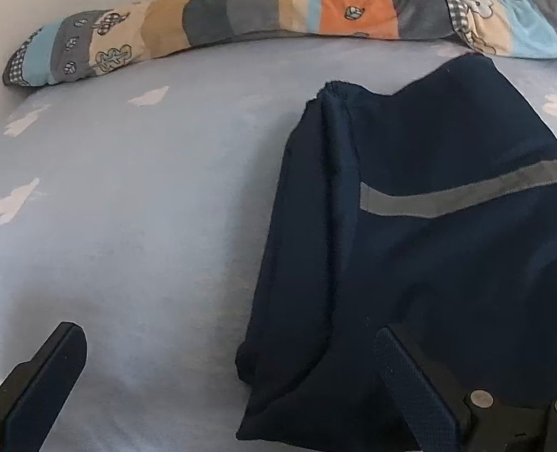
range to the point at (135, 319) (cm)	23
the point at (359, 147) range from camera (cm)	27
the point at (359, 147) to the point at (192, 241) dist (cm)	16
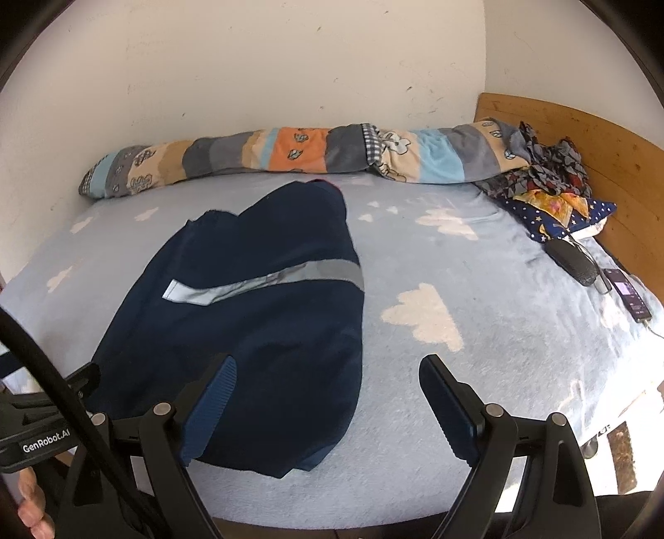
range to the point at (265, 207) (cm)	30
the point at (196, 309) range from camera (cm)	24
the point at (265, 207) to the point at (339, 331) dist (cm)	18
